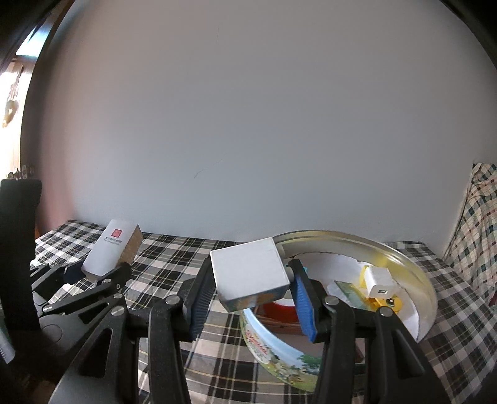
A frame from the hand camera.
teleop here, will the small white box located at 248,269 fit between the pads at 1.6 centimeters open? no
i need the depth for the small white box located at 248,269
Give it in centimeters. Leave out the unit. 9.7
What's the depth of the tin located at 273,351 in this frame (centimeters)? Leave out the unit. 12.3
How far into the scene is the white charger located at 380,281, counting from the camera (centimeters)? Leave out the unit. 18.7
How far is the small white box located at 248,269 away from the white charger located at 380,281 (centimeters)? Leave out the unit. 19.4
